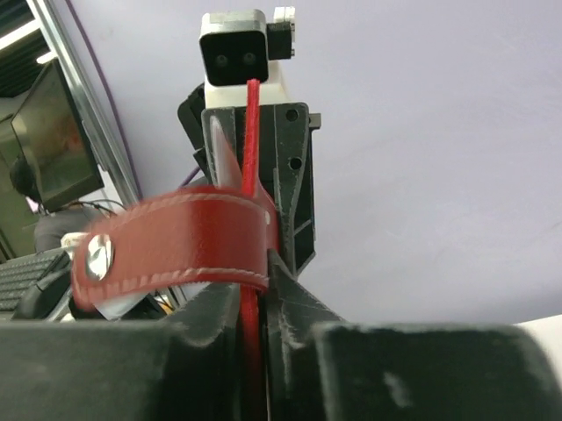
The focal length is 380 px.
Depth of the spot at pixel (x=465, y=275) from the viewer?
The spot at pixel (x=465, y=275) appears at a camera distance of 27.9 inches.
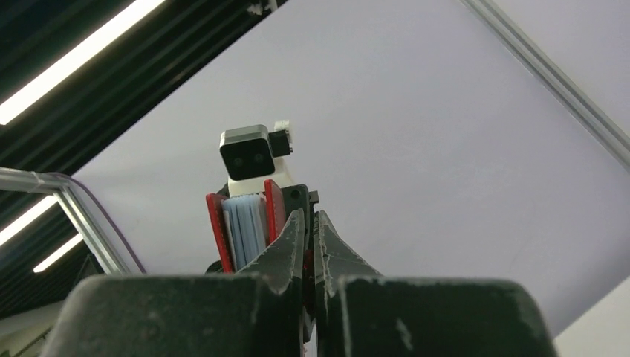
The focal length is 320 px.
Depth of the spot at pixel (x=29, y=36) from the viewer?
The spot at pixel (x=29, y=36) appears at a camera distance of 77.1 inches.
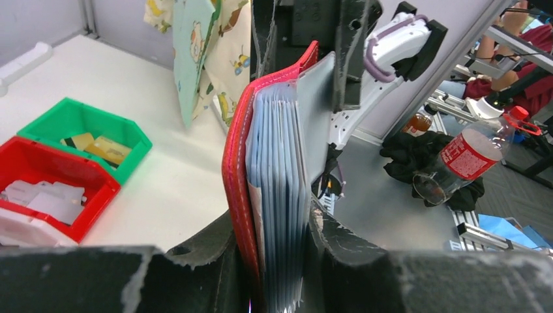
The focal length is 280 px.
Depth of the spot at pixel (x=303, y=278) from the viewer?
The spot at pixel (x=303, y=278) appears at a camera distance of 4.0 inches.
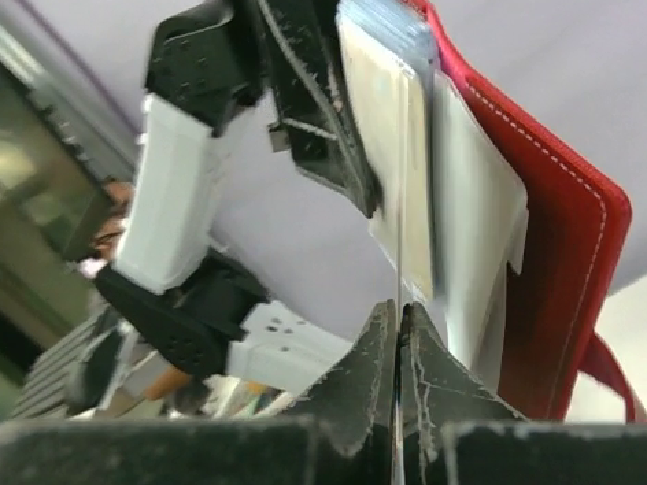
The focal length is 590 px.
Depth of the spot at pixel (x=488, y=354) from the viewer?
The spot at pixel (x=488, y=354) appears at a camera distance of 6.4 inches.
